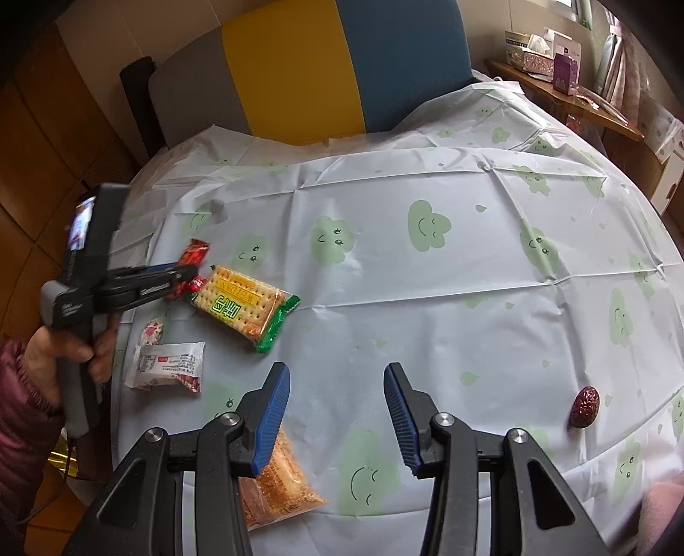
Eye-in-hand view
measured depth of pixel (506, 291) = 19.4 centimeters.
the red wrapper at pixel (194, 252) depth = 26.6 centimeters.
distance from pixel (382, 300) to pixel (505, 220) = 16.5 centimeters.
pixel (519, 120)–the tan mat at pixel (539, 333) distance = No tan mat visible.
